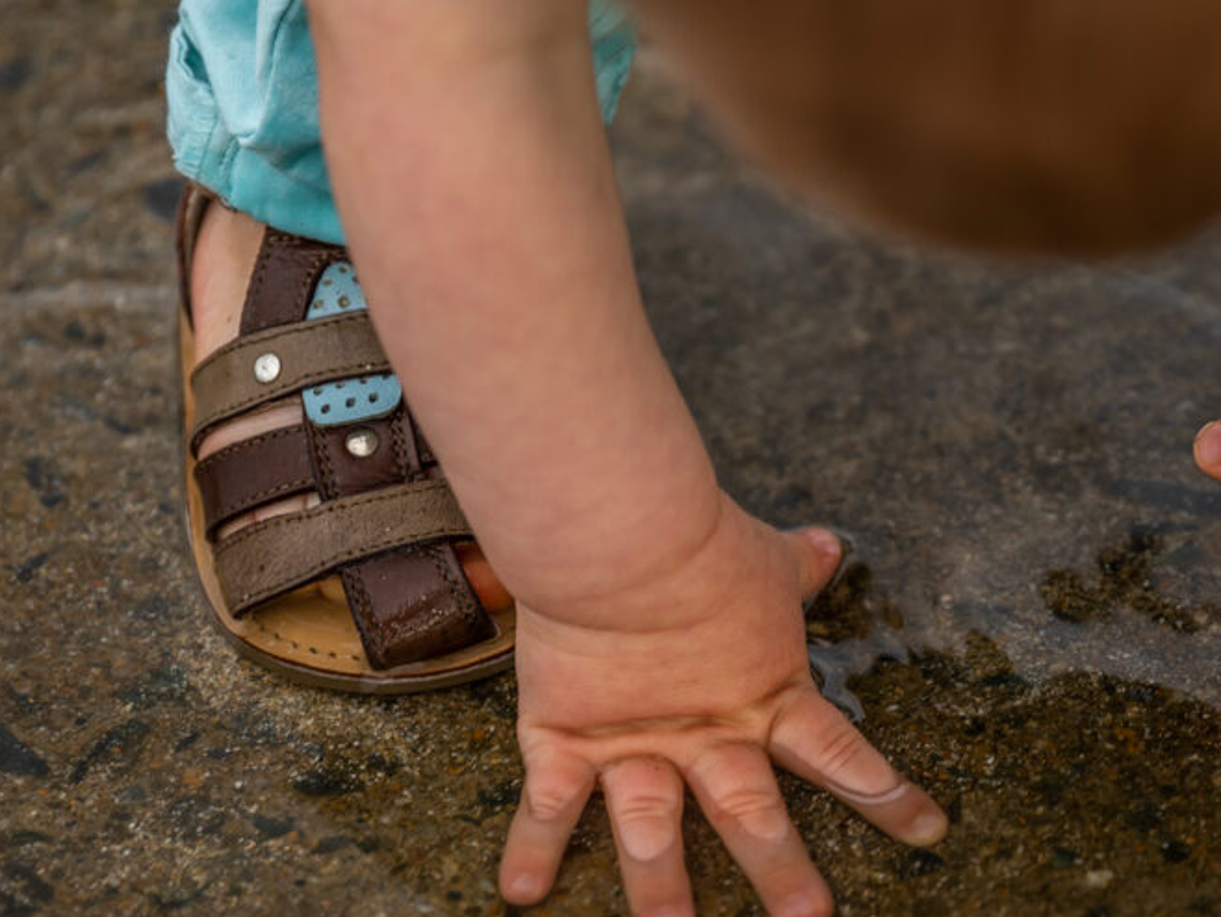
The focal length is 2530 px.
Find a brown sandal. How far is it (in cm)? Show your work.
Location: (340, 481)
Opposite edges: (201, 192), (396, 687)
Span in the image = sqrt((396 - 201)^2 + (687 - 192)^2) = 532 px
Real span ≈ 11.5 cm
Distance from the camera = focal length * real span / span in the image = 2530 * 11.5 / 532 = 54.7 cm
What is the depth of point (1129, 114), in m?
0.344
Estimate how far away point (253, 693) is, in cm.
54.4
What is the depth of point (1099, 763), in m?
0.518
